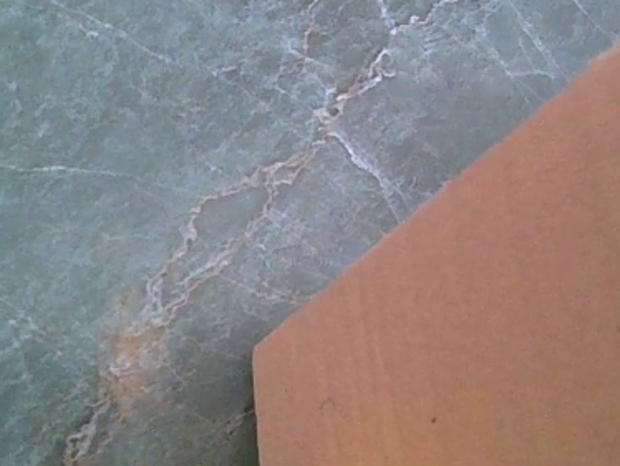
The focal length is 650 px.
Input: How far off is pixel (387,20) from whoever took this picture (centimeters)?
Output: The depth is 15.5cm.
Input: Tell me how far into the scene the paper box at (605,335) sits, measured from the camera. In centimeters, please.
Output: The paper box at (605,335) sits about 4.7cm away.
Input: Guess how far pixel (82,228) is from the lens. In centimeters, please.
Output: It's 11.8cm away.
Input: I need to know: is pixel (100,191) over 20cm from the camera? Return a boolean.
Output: False
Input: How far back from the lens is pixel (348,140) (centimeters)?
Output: 14.3cm.
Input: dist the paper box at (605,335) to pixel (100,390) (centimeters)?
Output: ~8.8cm
